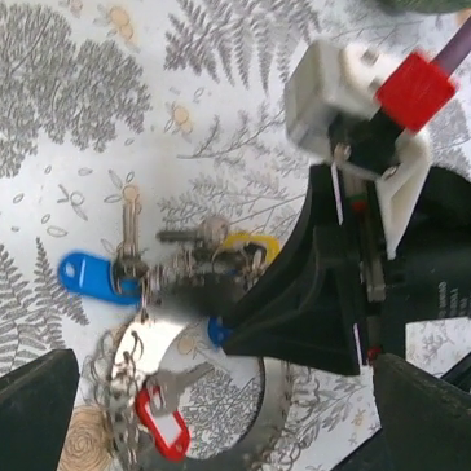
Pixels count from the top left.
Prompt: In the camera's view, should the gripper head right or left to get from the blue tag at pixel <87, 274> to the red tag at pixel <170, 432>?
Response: right

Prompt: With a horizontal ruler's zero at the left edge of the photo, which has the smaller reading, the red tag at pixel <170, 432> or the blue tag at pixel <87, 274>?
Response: the blue tag

